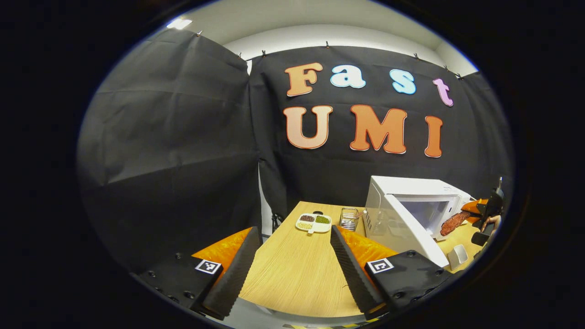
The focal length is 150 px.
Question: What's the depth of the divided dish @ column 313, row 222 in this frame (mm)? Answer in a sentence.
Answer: The distance from the camera to the divided dish @ column 313, row 222 is 616mm.

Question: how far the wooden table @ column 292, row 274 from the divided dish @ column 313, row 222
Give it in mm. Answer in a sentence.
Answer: In the real scene, the wooden table @ column 292, row 274 and the divided dish @ column 313, row 222 are separated by 320mm, point to point.

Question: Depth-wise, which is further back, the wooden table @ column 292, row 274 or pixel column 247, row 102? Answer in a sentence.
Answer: Of the wooden table @ column 292, row 274 and pixel column 247, row 102, the one sitting further away is pixel column 247, row 102.

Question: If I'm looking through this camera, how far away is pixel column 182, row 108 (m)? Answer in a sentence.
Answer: Relative to the camera, pixel column 182, row 108 sits at a depth of 0.503m.

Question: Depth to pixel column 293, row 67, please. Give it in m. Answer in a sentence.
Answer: In this image, the depth of pixel column 293, row 67 is roughly 0.886m.

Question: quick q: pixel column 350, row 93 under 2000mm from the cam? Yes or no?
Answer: Yes

